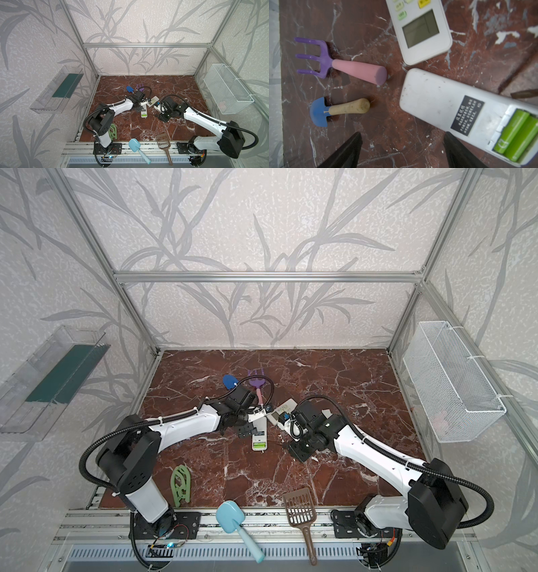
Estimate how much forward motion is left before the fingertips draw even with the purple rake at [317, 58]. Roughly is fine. 141 millimetres.
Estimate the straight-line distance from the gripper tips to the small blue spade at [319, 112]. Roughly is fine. 219 millimetres.
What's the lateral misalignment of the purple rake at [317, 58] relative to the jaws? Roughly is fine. Left: 179 millimetres.
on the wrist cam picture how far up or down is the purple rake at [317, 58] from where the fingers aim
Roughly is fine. Up: 44 millimetres.
